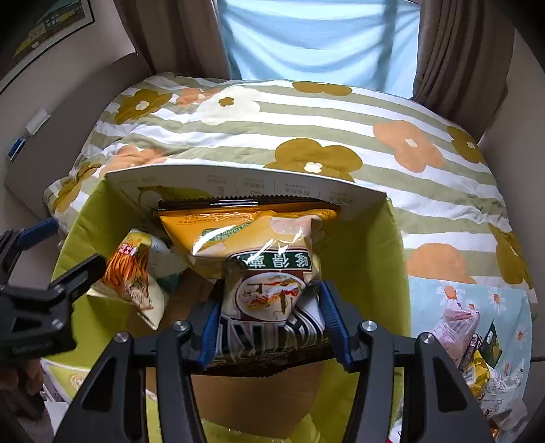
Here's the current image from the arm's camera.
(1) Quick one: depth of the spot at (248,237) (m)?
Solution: 0.104 m
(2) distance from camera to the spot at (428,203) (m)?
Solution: 0.484 m
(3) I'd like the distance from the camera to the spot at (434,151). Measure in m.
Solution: 0.562 m
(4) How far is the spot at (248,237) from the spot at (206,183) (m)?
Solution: 0.095 m
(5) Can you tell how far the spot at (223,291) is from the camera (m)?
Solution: 0.096 m
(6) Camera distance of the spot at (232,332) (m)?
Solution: 0.083 m
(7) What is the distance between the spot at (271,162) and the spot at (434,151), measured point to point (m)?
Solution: 0.618 m
